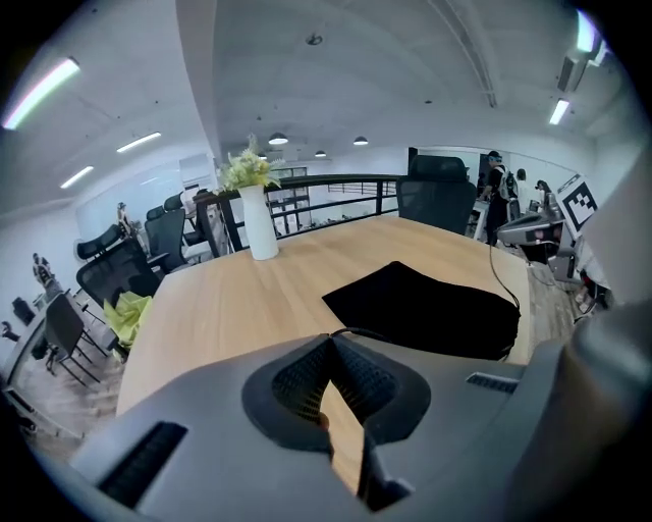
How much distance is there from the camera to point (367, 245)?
53.5 cm

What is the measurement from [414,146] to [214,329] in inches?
258.13

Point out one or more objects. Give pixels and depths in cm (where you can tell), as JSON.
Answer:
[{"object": "cord", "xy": [357, 330]}, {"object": "bag", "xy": [423, 307], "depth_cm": 26.2}]

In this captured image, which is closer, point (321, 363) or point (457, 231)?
point (321, 363)

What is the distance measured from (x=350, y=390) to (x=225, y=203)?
103.5 cm

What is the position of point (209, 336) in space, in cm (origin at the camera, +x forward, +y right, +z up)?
(23.2, -22.3, -14.9)

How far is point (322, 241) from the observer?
595mm

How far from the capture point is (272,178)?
1.520 feet

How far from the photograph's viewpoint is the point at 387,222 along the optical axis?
0.77m

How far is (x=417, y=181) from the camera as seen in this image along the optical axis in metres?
0.83

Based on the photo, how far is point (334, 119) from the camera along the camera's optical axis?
393.7 centimetres

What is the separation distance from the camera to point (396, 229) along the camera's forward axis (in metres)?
0.67

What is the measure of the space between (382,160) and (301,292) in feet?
20.85

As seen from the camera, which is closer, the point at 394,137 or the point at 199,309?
the point at 199,309

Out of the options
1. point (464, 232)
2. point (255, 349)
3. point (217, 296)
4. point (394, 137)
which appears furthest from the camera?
point (394, 137)

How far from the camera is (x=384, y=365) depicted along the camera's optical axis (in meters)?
0.07

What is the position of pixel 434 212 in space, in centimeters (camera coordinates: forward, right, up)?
(81.1, 66.4, 28.5)
